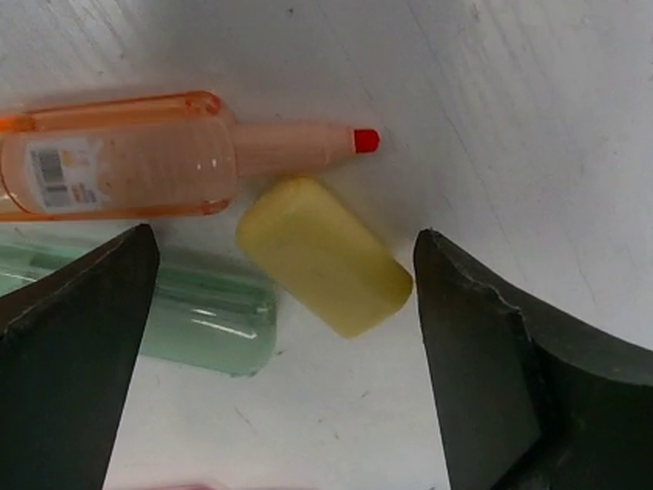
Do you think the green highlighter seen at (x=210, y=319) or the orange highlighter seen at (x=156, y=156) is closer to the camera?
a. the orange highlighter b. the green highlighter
a.
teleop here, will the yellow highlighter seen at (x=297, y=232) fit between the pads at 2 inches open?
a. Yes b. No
a.
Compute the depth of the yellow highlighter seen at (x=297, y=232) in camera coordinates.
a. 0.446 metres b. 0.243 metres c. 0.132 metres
c.
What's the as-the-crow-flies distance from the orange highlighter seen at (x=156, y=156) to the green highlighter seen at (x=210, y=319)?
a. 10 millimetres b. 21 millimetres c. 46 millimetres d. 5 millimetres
c.
